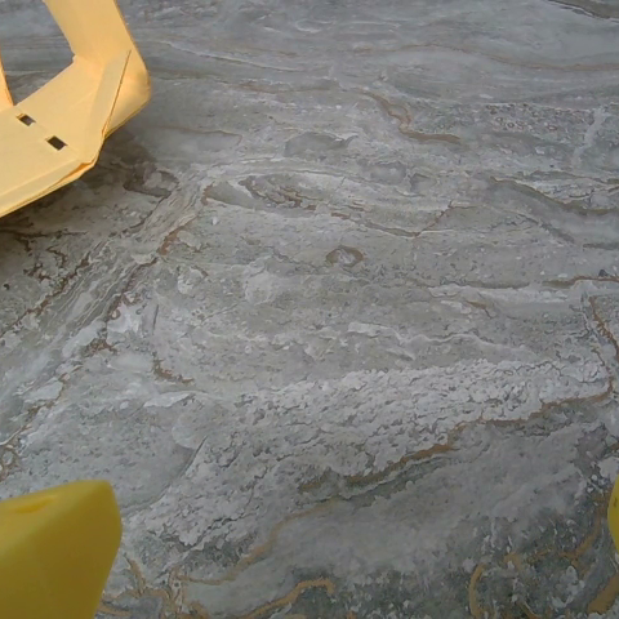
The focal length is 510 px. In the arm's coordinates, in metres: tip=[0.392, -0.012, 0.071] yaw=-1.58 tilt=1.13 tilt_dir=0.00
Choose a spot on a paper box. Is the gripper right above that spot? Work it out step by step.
Paper box: pixel (9, 155)
Spot straight below the gripper: (367, 570)
Error right in the image ≈ -0.165 m
Error up in the image ≈ 0.172 m
Image right, in the arm's axes = (cos(yaw), sin(yaw)) = (cos(-1.58), sin(-1.58)) = (-0.009, -1.000)
Image up, in the arm's axes = (-sin(yaw), cos(yaw)) = (1.000, -0.009)
Move = error right × image right + error up × image up = -0.165 × (-0.009, -1.000) + 0.172 × (1.000, -0.009) = (0.173, 0.163) m
Goal = tip + move = (0.392, -0.012) + (0.173, 0.163) = (0.565, 0.151) m
Distance to move = √(0.173² + 0.163²) = 0.238 m
Lined up (within 0.02 m)? 0.238 ≥ 0.02, so no
